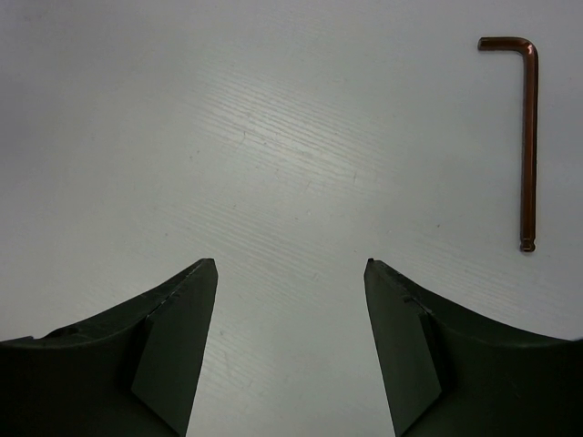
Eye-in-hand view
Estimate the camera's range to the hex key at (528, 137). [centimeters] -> approx. 25.0 cm
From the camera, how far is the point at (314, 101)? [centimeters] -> approx. 28.8 cm
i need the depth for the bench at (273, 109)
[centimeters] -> approx. 29.4 cm
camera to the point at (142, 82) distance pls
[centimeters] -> approx. 32.0 cm
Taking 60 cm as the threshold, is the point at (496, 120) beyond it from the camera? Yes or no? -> no
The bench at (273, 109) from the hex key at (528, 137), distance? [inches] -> approx. 7.5 in
